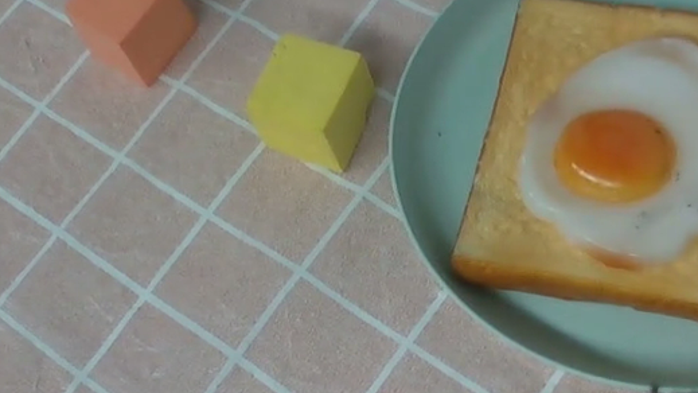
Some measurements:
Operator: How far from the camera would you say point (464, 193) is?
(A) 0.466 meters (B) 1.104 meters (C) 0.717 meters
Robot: (A)
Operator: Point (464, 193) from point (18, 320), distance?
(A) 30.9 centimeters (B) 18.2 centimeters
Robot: (B)
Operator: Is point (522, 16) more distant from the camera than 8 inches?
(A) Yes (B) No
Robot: (A)
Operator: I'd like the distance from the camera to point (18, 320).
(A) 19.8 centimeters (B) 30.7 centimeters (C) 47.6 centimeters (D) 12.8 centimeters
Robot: (C)
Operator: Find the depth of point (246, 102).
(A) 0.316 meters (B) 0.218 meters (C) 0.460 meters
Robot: (C)
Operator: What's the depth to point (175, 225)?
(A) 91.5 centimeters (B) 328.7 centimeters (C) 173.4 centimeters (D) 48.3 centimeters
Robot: (D)
